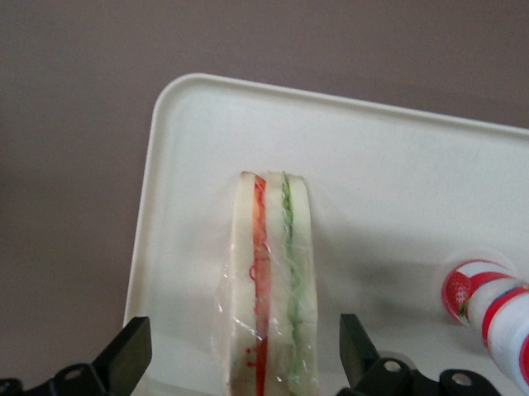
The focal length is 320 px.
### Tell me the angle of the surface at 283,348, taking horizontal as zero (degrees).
Approx. 26 degrees.

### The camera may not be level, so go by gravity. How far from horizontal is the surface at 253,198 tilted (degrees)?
Approx. 50 degrees.

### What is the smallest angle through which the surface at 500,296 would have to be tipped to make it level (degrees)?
Approx. 87 degrees.

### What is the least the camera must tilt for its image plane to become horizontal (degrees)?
Approx. 8 degrees.

